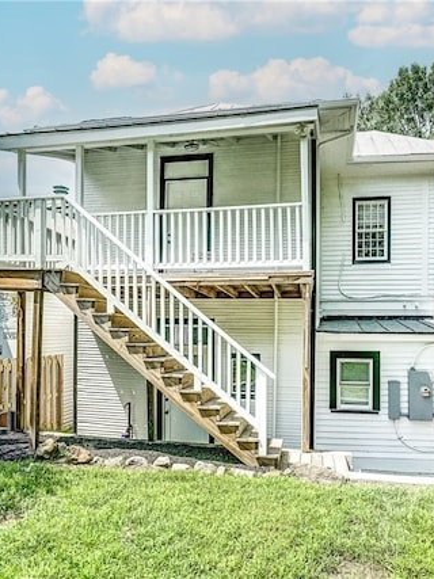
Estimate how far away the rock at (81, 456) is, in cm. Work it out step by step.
Edges: (67, 455), (93, 455)
Real span ~ 34.6 cm
Span in the image = 93 - 67 = 26 px
Focal length ~ 490 px
Distance = focal length * real span / span in the image = 490 * 34.6 / 26 = 652.1 cm
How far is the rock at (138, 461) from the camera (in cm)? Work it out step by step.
Edges: (124, 463), (149, 463)
Real span ~ 32.9 cm
Span in the image = 149 - 124 = 25 px
Distance = focal length * real span / span in the image = 490 * 32.9 / 25 = 644.8 cm
